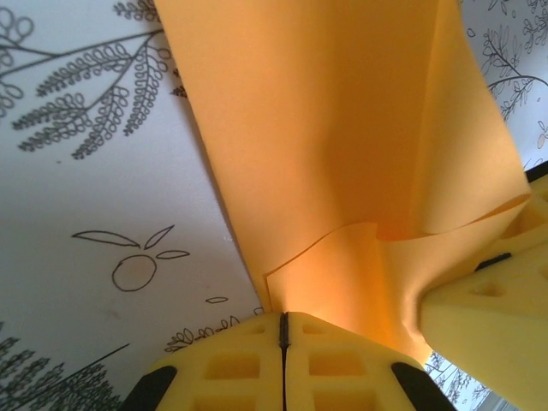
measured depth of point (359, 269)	102 mm
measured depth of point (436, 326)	74 mm
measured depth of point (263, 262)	85 mm
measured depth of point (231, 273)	82 mm
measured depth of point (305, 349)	68 mm
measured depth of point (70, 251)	60 mm
